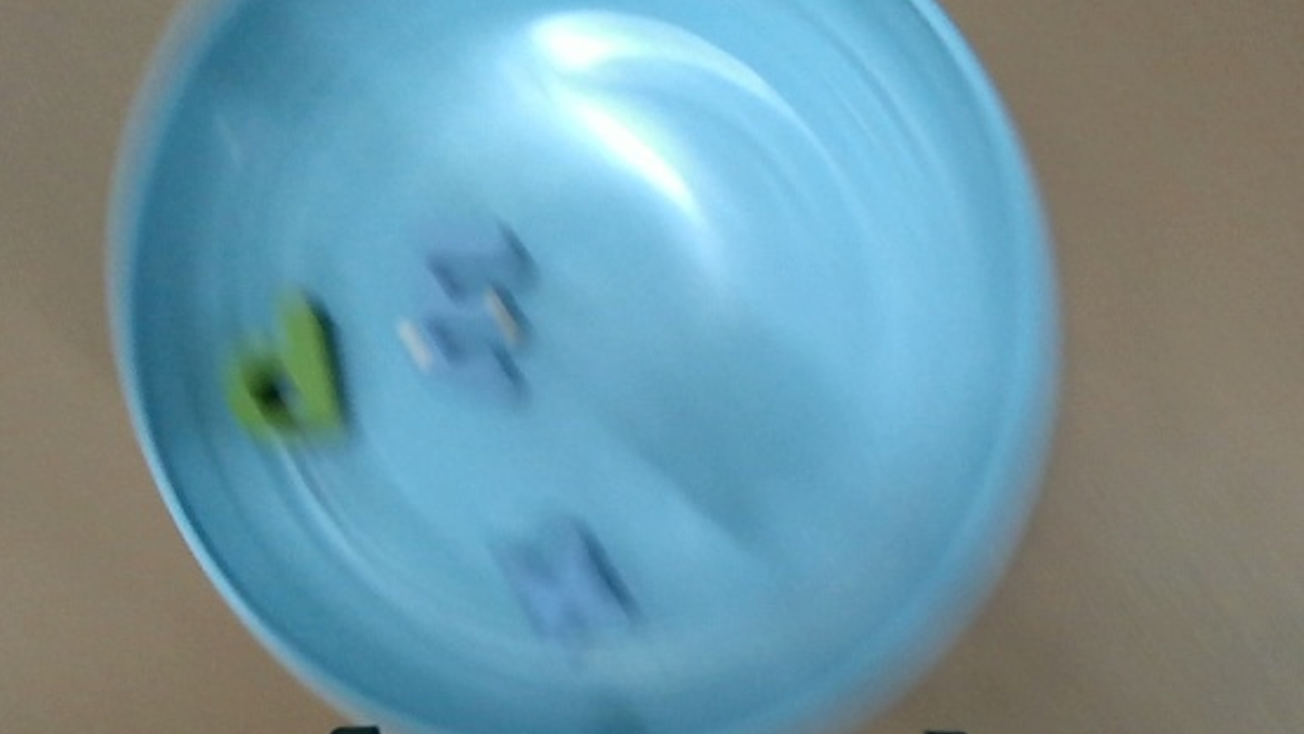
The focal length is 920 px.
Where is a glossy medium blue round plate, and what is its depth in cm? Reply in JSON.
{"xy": [890, 217], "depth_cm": 19.3}
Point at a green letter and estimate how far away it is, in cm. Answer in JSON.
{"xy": [285, 372], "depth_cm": 21.5}
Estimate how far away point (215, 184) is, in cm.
20.3
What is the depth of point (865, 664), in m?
0.201
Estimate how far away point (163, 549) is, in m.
0.241
